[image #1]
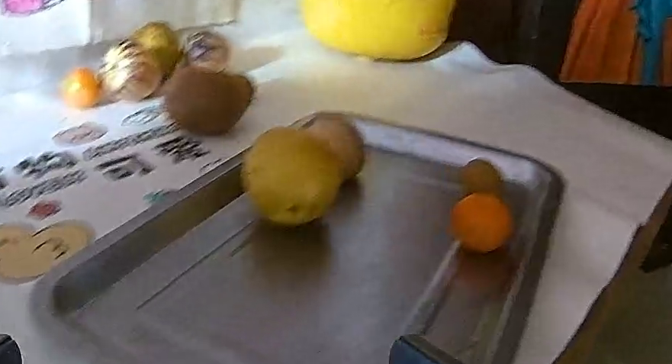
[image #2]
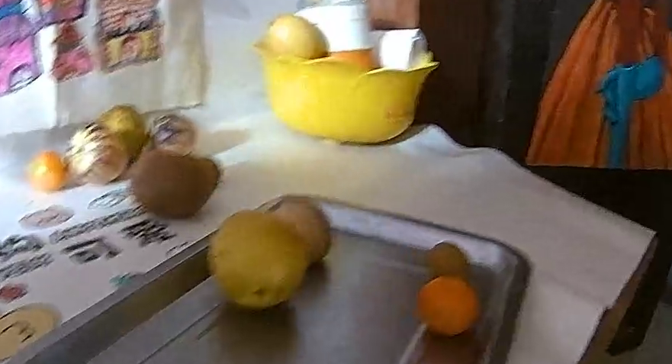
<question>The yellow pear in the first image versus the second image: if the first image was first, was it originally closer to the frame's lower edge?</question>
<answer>No.</answer>
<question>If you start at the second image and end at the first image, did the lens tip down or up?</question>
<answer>Down.</answer>
